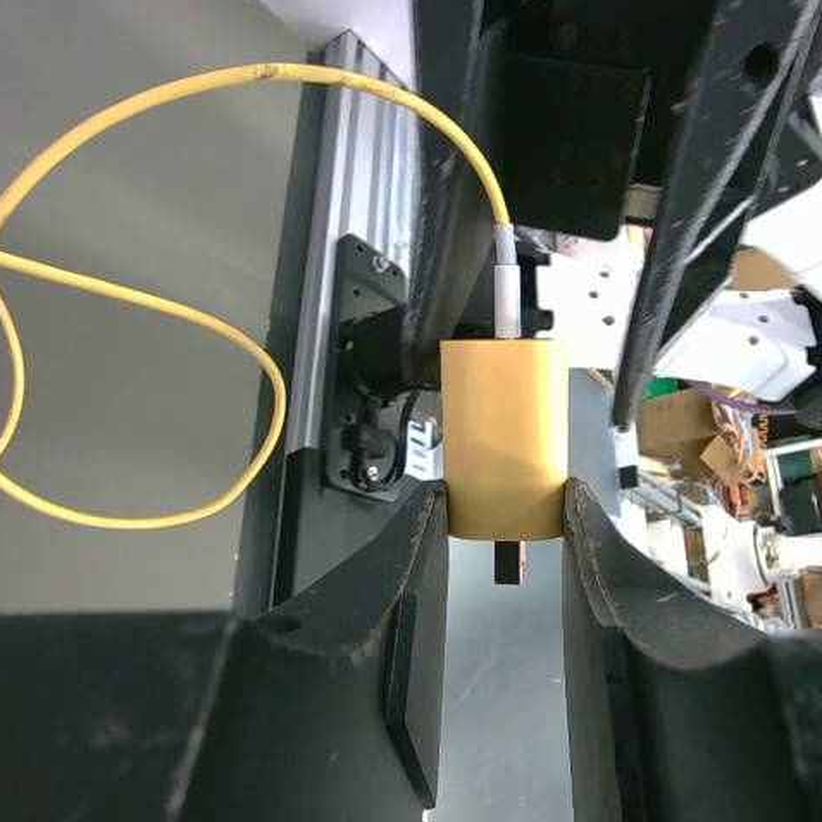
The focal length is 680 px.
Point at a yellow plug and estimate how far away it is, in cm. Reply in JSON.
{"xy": [507, 426], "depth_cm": 13.6}
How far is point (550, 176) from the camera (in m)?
0.192
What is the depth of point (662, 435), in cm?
314.2
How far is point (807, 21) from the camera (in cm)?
13.5
